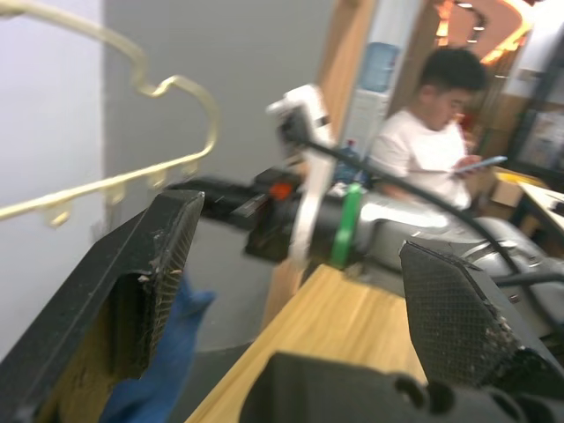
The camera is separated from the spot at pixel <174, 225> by 7.2 cm.
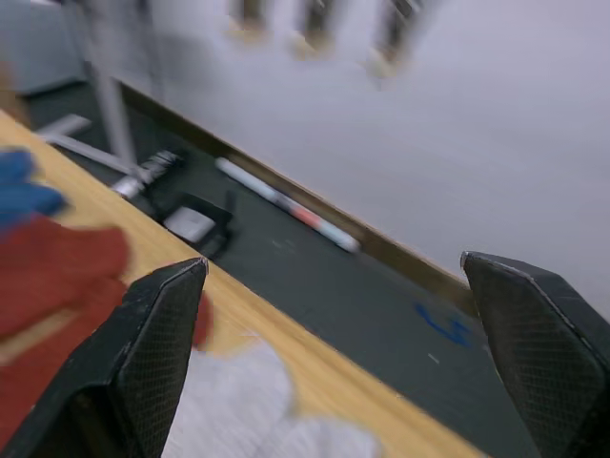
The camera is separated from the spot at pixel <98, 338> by 6.4 cm.
